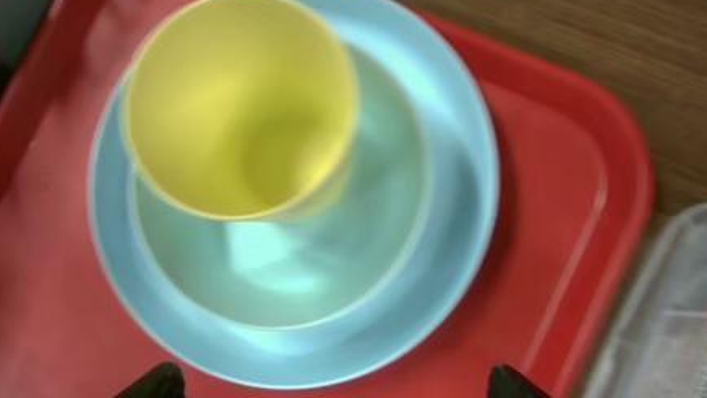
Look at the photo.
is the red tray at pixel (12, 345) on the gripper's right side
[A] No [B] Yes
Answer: A
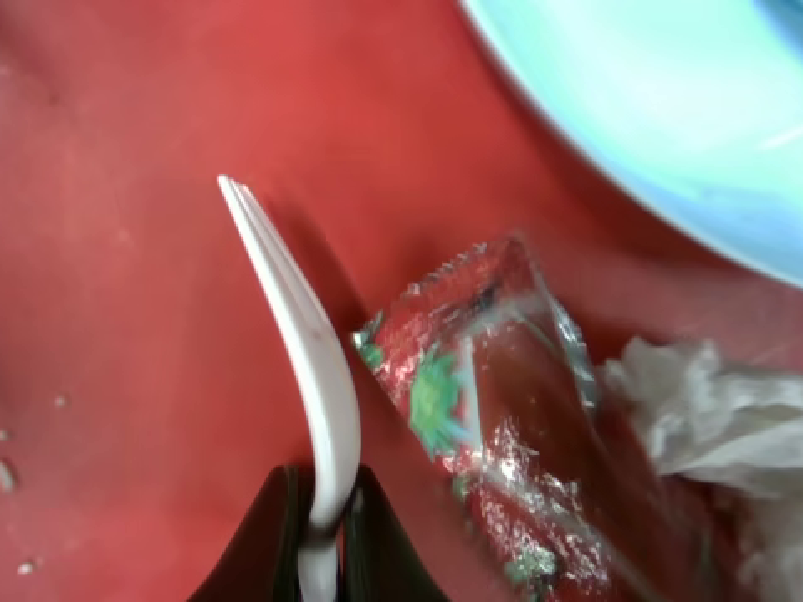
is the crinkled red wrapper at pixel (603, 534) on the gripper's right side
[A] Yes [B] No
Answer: A
